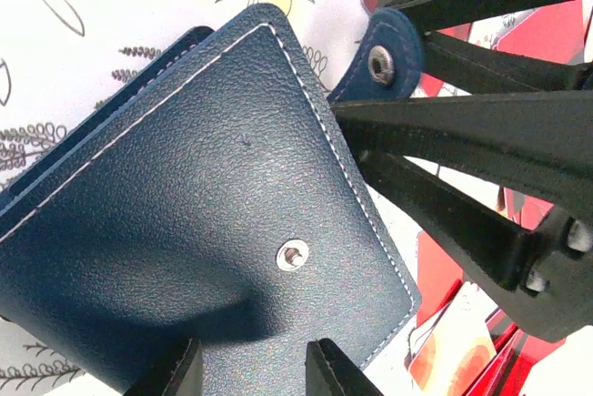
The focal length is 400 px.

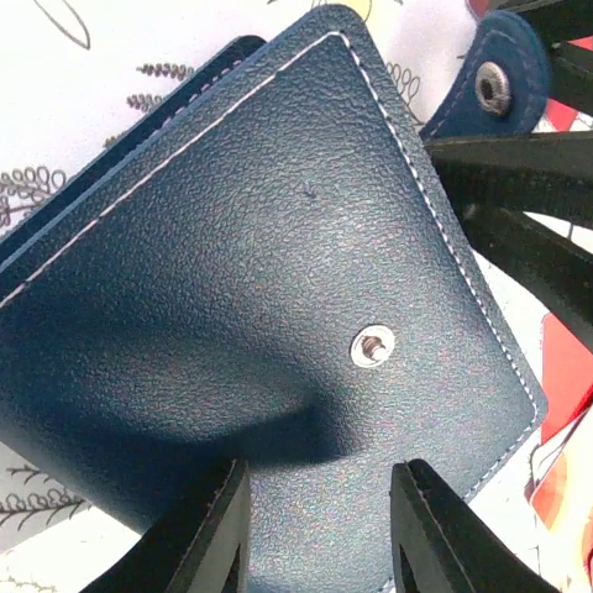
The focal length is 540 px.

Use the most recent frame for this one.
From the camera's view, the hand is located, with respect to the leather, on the left.
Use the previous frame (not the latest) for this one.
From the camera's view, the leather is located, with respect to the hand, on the right.
